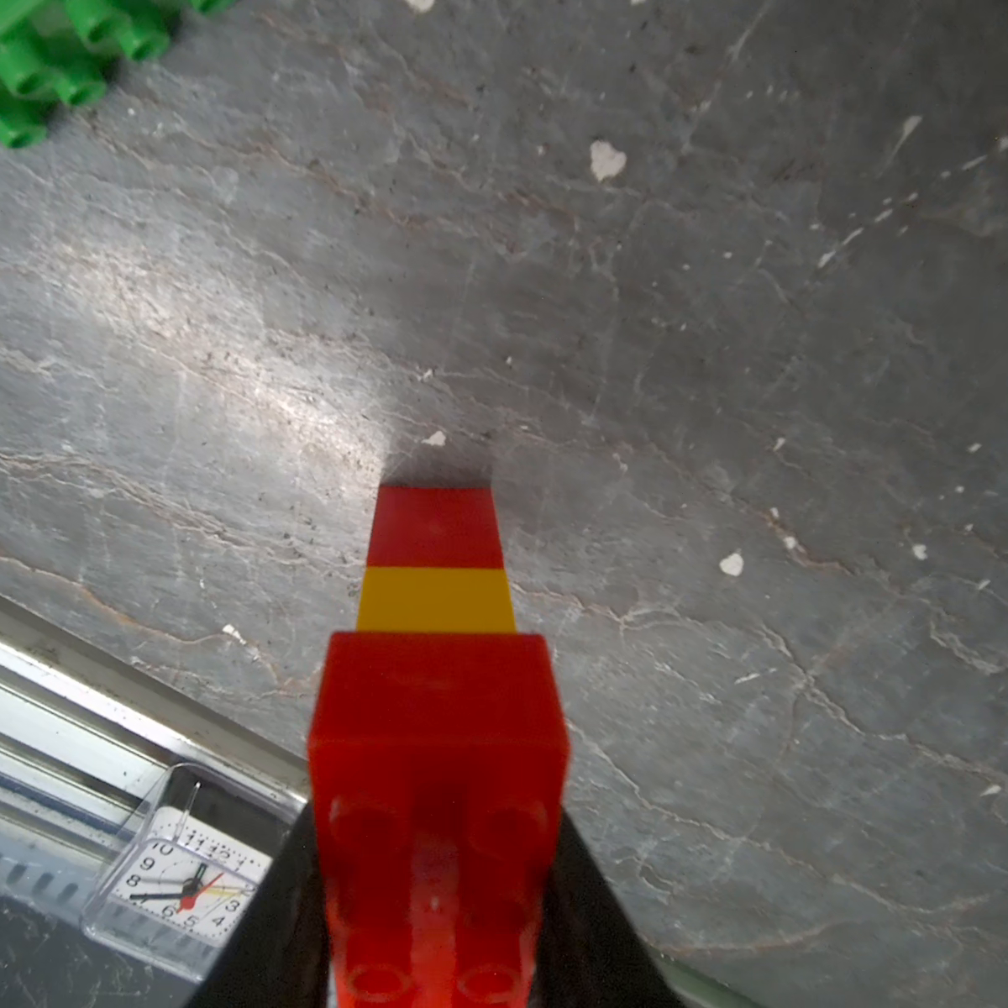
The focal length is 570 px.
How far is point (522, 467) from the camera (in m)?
0.156
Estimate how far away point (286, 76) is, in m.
0.117
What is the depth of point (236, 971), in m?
0.061
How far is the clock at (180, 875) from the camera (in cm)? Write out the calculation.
True size ≈ 6.9 cm
Opposite edges: (134, 956), (230, 789)
Size in pixels = √((230 - 134)² + (956 - 789)²) = 193 px
Distance = focal length · true size / size in pixels = 570 · 6.9 / 193 = 20.4 cm
